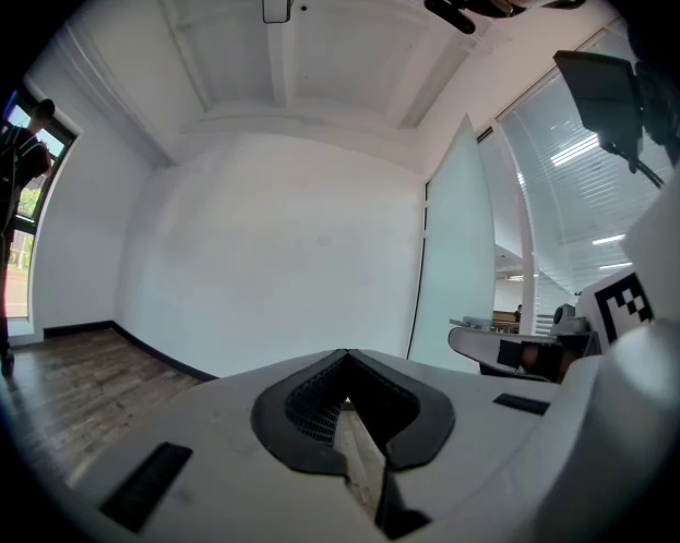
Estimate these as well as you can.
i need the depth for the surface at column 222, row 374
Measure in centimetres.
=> 110.3 centimetres, roughly.
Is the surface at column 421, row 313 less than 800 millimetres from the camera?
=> no
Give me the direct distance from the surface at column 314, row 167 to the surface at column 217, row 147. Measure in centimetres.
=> It comes to 109.5 centimetres.
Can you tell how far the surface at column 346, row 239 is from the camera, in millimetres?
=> It's 1353 millimetres away.
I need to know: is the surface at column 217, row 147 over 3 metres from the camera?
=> no
